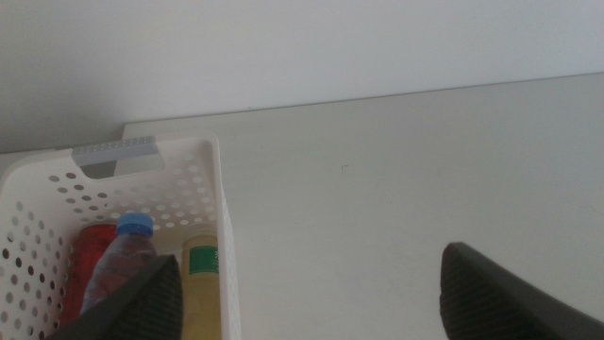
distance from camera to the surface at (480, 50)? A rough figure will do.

The camera is 22 inches from the surface at (480, 50).

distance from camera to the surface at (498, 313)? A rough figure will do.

The camera is 4 inches from the surface at (498, 313).

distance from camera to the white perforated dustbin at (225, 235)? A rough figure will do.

The camera is 13 inches from the white perforated dustbin at (225, 235).

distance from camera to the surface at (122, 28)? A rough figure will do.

The camera is 19 inches from the surface at (122, 28).

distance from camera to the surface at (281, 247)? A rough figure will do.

The camera is 18 inches from the surface at (281, 247).

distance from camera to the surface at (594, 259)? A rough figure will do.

The camera is 17 inches from the surface at (594, 259).

